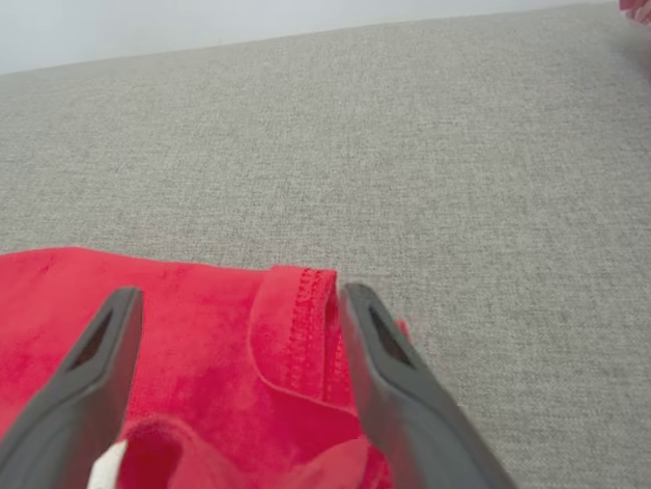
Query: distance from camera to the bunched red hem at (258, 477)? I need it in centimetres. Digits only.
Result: 12.9
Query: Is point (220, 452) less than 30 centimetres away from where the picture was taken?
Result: Yep
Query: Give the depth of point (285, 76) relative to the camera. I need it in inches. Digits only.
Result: 12.1
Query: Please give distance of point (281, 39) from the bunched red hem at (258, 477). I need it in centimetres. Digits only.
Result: 31.5
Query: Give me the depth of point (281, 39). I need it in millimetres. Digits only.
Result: 366
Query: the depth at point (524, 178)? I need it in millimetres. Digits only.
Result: 217
